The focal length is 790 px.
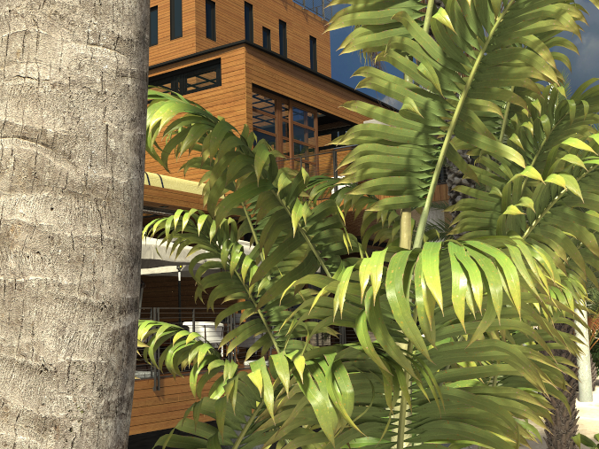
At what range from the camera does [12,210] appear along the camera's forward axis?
1719 mm

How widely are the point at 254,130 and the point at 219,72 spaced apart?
5.45 feet

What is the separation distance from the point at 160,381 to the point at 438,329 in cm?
875

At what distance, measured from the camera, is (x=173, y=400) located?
11.1 metres

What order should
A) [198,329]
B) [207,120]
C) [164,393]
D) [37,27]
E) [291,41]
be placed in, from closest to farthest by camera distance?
[37,27]
[207,120]
[164,393]
[198,329]
[291,41]

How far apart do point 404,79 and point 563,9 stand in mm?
735

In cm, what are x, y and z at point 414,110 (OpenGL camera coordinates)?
(44, 44, -310)

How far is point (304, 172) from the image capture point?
2983 millimetres

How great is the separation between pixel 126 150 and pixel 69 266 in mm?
315

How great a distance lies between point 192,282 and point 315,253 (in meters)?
14.9

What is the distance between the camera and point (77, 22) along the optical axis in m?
1.80

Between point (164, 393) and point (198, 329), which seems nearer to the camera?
point (164, 393)

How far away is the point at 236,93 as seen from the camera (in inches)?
702

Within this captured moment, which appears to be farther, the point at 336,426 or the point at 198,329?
the point at 198,329

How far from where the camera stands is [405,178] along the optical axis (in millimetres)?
3474

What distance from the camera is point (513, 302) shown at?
6.39 ft

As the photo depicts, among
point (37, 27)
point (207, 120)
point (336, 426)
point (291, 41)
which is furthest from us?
point (291, 41)

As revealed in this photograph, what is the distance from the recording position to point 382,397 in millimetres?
2872

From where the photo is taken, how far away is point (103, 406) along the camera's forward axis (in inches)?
68.7

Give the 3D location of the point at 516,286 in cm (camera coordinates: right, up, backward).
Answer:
(52, -15, -195)

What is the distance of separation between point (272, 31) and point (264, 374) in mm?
32675

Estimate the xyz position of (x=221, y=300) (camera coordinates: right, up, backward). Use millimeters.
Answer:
(-1740, -1709, -17519)

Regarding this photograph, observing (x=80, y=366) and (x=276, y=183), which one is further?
(x=276, y=183)
